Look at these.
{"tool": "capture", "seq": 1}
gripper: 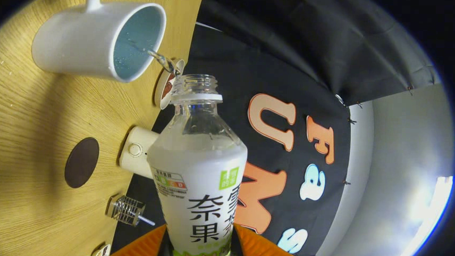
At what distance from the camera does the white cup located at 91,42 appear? around 56 mm
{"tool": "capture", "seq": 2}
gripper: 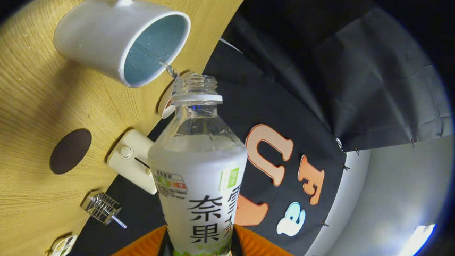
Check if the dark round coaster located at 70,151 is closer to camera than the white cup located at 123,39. no
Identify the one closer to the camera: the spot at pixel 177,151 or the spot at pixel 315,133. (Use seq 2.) the spot at pixel 177,151
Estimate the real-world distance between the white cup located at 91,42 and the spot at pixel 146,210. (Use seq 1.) around 675 mm
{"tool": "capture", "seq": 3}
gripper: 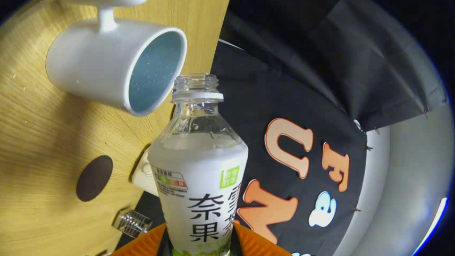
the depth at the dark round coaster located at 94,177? around 211 mm
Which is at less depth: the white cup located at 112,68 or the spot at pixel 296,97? the white cup located at 112,68
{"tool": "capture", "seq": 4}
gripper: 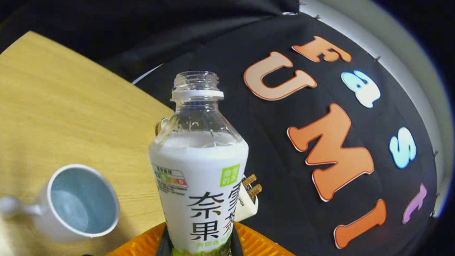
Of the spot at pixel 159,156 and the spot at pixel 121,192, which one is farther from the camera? the spot at pixel 121,192
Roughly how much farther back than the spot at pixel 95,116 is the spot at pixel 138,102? around 237 mm
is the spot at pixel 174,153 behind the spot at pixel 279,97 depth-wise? no
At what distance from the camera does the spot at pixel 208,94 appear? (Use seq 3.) around 89 mm
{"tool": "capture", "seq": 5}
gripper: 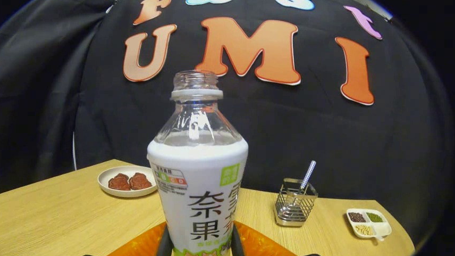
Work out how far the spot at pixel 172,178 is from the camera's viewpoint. around 75 mm
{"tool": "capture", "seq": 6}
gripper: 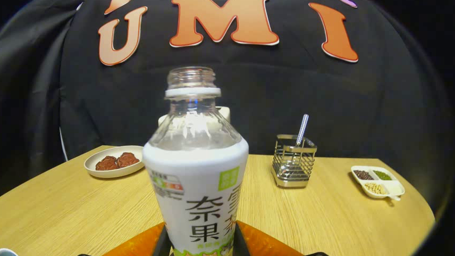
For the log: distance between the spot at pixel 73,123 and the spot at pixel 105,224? around 792 mm
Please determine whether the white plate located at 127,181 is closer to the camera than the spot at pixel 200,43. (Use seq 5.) yes
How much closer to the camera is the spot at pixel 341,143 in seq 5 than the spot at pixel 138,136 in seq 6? 144 mm
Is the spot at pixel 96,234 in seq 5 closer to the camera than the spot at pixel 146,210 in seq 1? yes
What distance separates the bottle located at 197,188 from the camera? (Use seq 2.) around 76 mm
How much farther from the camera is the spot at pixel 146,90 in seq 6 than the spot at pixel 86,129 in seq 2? 336 mm
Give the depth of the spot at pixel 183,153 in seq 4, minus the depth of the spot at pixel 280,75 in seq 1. -923 mm
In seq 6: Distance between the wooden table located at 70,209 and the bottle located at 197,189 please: around 333 mm
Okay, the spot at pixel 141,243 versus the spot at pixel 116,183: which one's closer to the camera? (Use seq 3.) the spot at pixel 141,243
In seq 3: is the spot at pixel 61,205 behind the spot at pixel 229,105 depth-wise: no
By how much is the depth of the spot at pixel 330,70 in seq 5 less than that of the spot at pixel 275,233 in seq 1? 242 mm
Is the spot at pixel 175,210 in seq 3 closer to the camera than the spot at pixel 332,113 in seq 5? yes
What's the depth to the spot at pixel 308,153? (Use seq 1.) around 914 mm
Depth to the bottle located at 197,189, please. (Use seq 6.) around 73 mm
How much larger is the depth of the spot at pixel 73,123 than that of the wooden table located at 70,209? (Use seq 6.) around 454 mm
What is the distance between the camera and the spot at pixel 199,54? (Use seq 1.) around 847 mm
